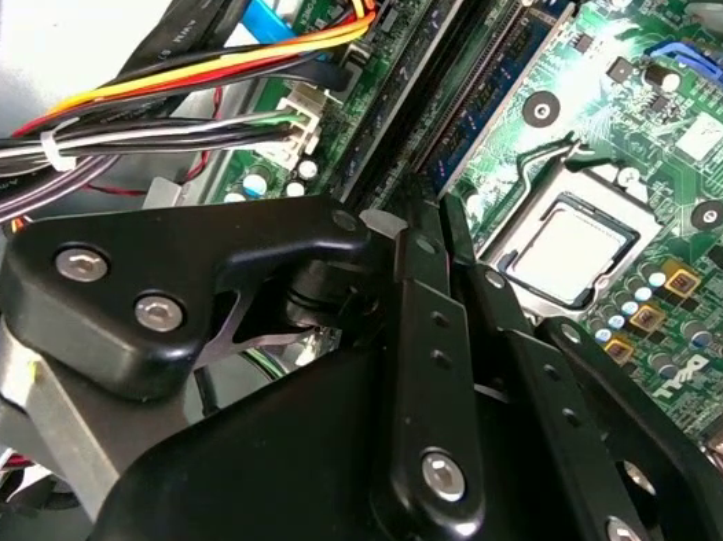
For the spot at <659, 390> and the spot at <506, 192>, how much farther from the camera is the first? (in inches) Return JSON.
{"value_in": 2}
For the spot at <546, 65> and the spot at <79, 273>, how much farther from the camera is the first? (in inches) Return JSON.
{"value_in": 3}
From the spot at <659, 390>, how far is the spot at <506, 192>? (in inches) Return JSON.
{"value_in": 5}
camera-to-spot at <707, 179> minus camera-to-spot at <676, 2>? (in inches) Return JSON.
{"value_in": 1}
